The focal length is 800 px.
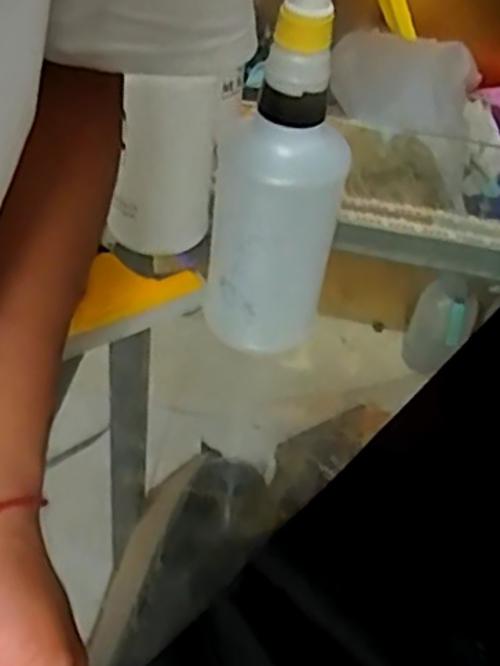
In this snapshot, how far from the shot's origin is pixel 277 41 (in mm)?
445

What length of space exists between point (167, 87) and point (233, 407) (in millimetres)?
1139

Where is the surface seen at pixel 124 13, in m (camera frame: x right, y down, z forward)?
(-0.055, -0.141, 0.343)

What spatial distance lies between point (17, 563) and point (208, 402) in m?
1.298

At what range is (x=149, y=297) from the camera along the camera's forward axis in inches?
23.95

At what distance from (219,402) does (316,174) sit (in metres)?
1.206

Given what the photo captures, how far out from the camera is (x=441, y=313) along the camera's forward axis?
1.701m

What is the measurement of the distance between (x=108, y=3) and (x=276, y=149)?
16.7 centimetres

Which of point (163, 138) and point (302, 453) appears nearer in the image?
point (163, 138)

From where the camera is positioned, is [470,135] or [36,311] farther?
[470,135]

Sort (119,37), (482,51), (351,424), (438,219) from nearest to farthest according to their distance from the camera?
(119,37), (438,219), (351,424), (482,51)

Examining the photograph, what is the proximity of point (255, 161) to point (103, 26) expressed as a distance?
15.4cm

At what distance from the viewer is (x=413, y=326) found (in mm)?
1797

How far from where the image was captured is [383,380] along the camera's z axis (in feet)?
5.925

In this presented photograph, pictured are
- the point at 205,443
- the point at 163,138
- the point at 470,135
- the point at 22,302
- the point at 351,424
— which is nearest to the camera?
the point at 22,302

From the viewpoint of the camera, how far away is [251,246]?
1.721 feet

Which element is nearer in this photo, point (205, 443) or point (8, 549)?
point (8, 549)

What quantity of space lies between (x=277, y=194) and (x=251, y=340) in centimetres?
12.6

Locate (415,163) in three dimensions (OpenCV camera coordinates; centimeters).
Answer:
(36.4, -37.6, 177.2)

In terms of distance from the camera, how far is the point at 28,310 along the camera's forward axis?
1.303 feet

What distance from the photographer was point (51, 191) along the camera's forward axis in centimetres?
40.0

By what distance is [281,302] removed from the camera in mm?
546

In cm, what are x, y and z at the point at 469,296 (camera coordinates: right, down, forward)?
(43.1, -7.3, 160.9)
